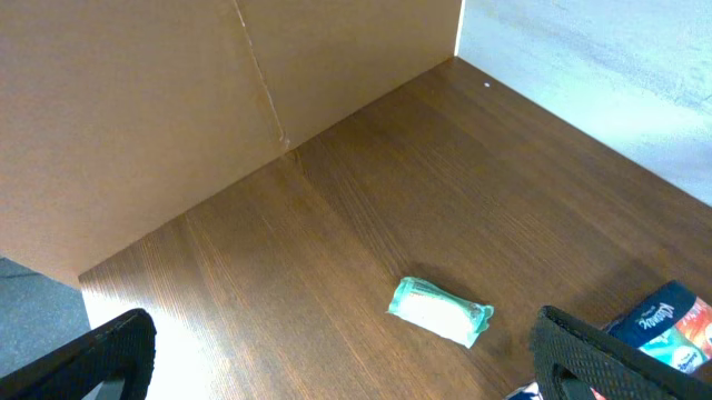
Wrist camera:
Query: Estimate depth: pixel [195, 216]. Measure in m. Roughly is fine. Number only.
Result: 0.60
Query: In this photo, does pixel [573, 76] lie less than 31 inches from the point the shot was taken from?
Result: Yes
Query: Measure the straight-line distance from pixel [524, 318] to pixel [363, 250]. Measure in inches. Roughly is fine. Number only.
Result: 9
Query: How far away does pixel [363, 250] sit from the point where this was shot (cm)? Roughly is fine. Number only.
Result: 53
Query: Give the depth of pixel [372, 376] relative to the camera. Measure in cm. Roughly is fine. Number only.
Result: 44
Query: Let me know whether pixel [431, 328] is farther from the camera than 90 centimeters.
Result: No
